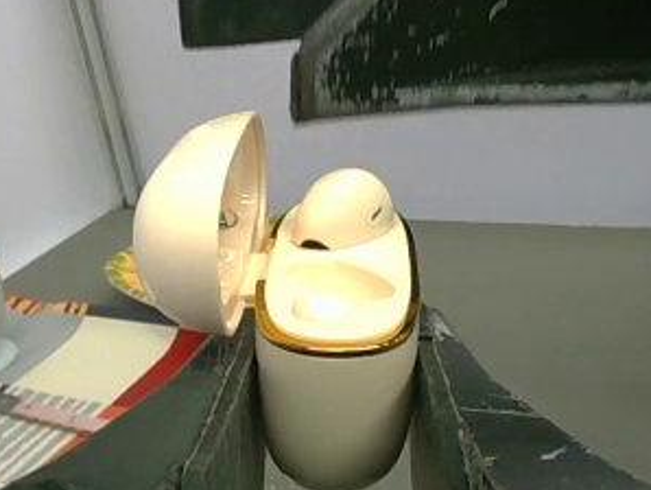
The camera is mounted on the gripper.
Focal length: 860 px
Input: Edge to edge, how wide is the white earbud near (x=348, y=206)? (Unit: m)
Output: roughly 0.015 meters
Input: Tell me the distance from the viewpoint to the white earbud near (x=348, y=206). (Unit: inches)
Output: roughly 5.3 inches
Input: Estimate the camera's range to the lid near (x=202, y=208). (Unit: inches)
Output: roughly 4.5 inches
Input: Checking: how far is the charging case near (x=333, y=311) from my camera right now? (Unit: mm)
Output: roughly 117 millimeters
